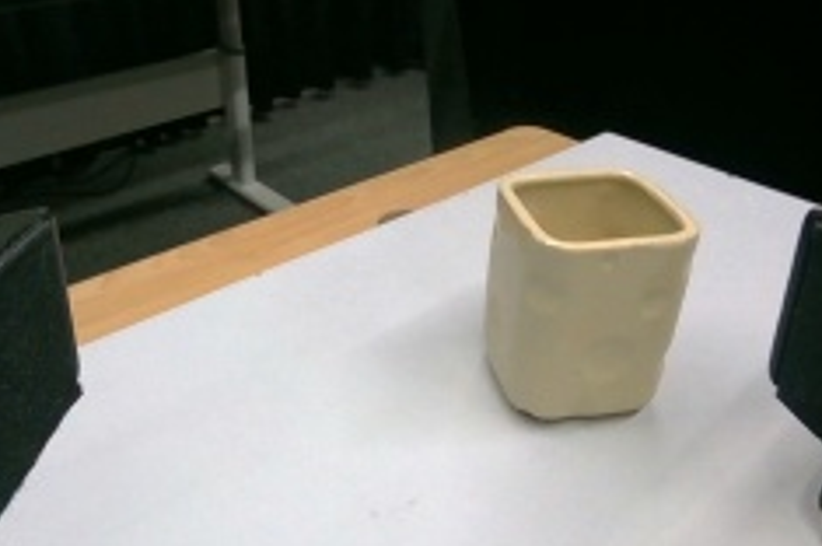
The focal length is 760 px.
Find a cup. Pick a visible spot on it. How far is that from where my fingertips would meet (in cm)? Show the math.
Where the fingertips would meet: at (404, 240), depth ≈ 10.8 cm
Cup: at (610, 313), depth ≈ 35.6 cm
Forward = object depth - fingertip depth = 35.6 - 10.8 = 24.8 cm
Right of the fingertips ≈ 10.7 cm
Down from the fingertips ≈ 2.3 cm
Distance = √(forward² + right² + down²) = √(24.8² + 10.7² + 2.3²) = 27.1 cm
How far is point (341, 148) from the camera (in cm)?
236.1
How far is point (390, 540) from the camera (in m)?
0.335
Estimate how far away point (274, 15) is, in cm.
249.8
